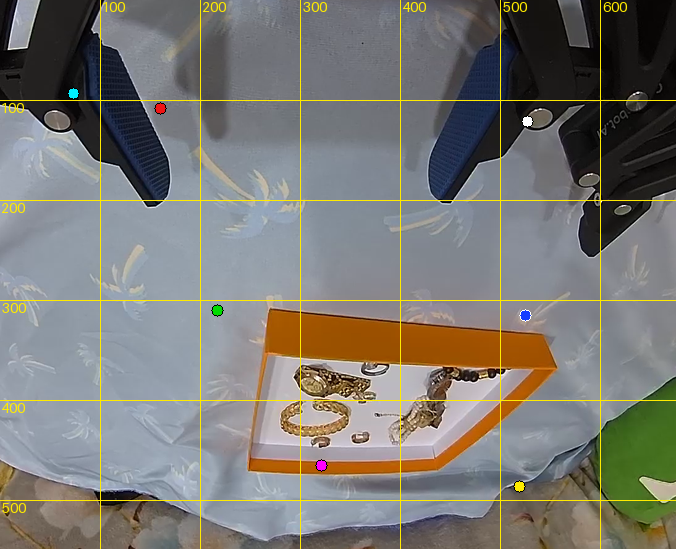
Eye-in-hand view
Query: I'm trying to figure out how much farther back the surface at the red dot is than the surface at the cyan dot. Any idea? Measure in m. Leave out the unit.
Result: 0.069
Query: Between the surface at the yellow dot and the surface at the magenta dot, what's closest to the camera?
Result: surface at the magenta dot
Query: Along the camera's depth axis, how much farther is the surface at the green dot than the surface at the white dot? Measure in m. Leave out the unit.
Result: 0.141
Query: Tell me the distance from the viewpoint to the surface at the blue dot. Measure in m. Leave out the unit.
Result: 0.239
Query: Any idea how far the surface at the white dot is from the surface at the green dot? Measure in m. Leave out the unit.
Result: 0.188
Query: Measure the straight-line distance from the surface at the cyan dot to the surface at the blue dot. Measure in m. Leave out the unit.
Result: 0.265
